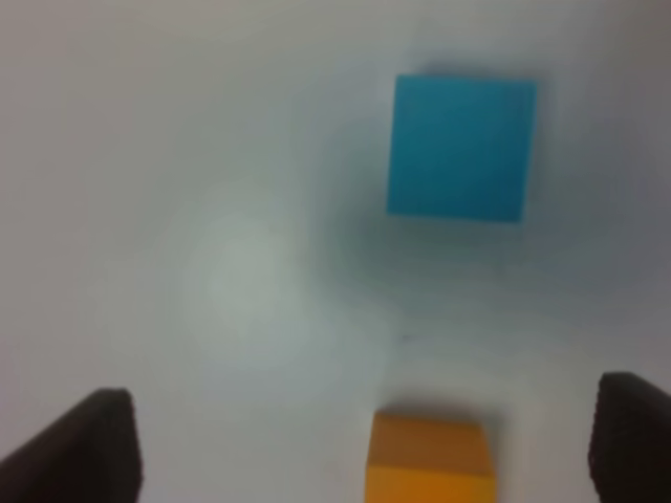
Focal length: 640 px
Query: In this picture, how far from the camera is point 2,167? Reply in plain English.
Result: Maybe 23.0 centimeters.
Query: From this vantage point, how far off is point 265,348? Reply in plain English.
Result: Maybe 23.1 centimeters.
Query: i need the depth for point 553,381
Reply in plain English.
Result: Maybe 22.4 centimeters.
Query: Give me the depth of point 268,465. Reply in plain English.
Result: About 23.7 centimeters from the camera.
